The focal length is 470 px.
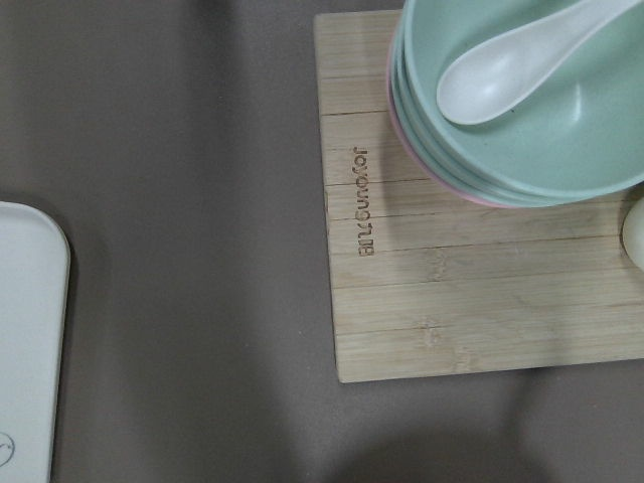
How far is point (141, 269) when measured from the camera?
0.315 m

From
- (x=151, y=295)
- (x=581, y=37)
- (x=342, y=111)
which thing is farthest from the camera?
(x=151, y=295)

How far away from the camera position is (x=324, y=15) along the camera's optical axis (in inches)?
11.61

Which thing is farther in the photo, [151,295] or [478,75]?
[151,295]

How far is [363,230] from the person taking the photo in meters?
0.302

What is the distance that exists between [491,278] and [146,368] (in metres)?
0.241

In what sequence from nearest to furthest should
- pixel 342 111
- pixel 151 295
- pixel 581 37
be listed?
pixel 581 37 → pixel 342 111 → pixel 151 295

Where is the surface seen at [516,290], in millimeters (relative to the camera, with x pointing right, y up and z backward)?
(128, -33, -307)

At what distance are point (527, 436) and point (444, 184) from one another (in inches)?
8.23

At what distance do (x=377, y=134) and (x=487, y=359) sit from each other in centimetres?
16.6

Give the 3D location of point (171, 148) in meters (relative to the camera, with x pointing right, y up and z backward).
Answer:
(-0.101, 0.061, -0.310)

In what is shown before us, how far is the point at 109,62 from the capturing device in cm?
30.5

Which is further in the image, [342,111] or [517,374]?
[517,374]

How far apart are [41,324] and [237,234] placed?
0.146 metres

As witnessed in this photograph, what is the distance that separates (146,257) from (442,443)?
0.797 ft

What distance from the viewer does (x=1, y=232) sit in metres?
0.309

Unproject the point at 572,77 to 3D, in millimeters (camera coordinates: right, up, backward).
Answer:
(130, 85, -243)

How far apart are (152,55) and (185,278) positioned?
0.487ft

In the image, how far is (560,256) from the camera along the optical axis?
1.005 ft

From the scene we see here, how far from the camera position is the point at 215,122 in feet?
1.015

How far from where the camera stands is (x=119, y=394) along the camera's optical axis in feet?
1.051

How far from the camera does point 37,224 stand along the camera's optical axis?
1.014 ft
